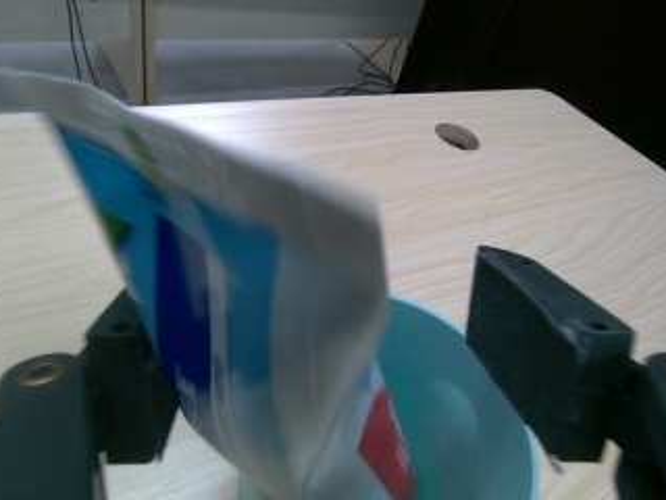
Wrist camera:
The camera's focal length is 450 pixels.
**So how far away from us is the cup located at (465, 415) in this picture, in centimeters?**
16.7 cm, roughly.

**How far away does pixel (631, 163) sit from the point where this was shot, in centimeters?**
It's 55.4 cm away.

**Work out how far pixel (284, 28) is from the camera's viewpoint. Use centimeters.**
The depth is 147.3 cm.

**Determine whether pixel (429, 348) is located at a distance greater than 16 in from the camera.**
No.

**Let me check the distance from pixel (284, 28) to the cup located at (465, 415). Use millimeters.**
Close to 1540 mm.

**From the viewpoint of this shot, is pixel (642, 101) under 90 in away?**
Yes.

